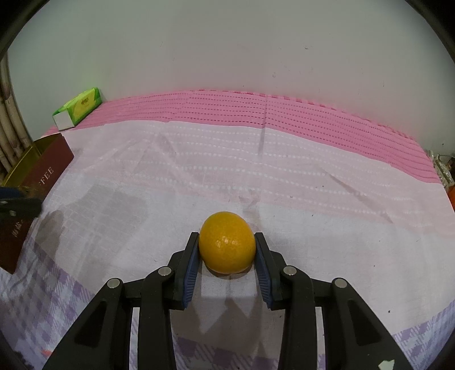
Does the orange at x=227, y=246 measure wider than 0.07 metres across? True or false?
False
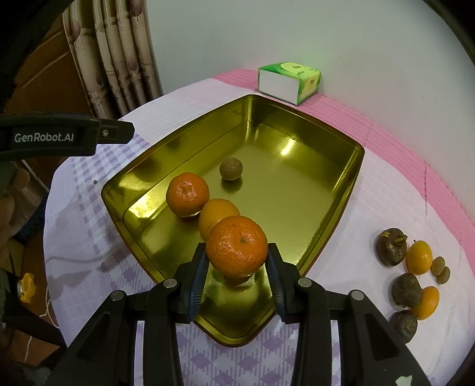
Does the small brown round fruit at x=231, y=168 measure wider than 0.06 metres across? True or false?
False
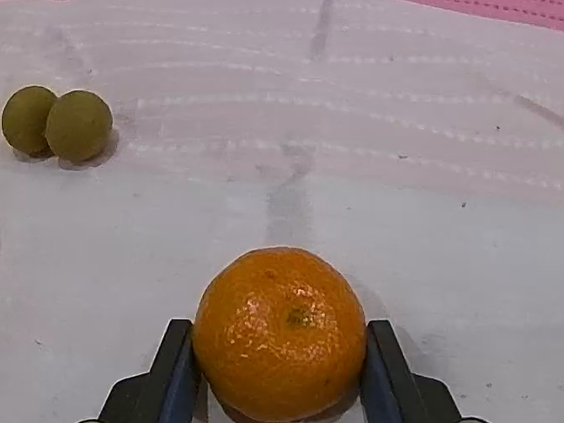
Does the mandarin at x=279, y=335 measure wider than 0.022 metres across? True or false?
True
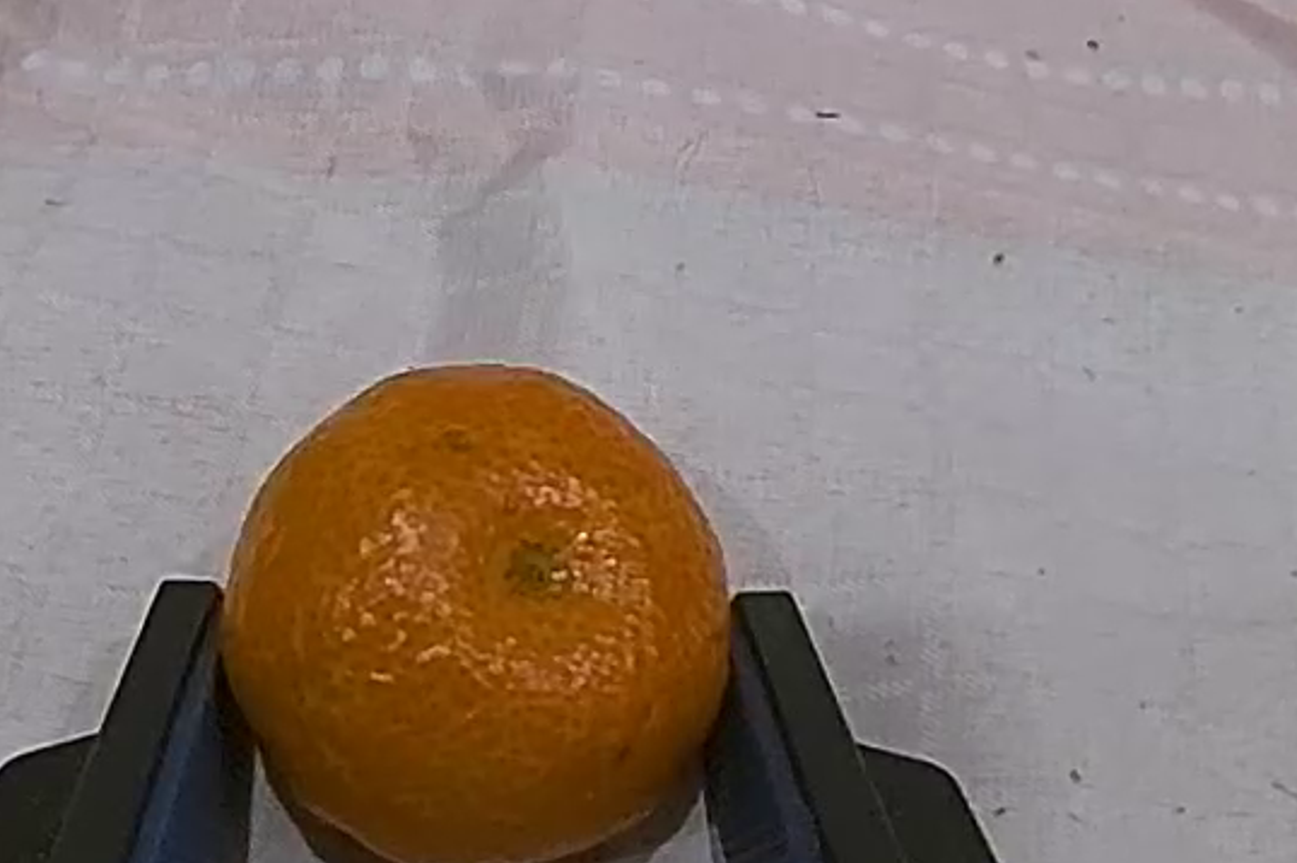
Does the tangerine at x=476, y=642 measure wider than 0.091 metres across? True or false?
False
